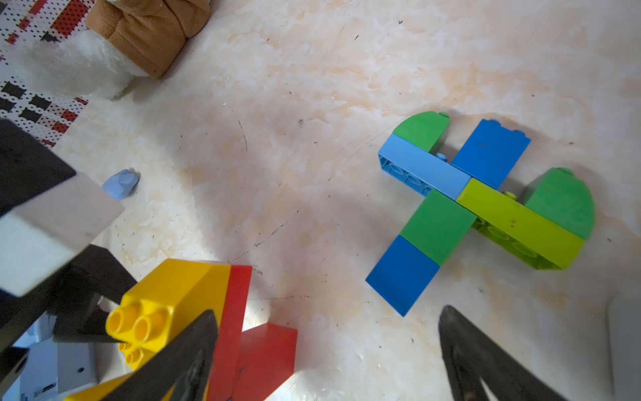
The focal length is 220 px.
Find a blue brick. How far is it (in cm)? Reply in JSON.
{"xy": [492, 149], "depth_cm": 15.0}
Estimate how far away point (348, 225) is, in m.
0.20
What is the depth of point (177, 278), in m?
0.10
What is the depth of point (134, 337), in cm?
8.8
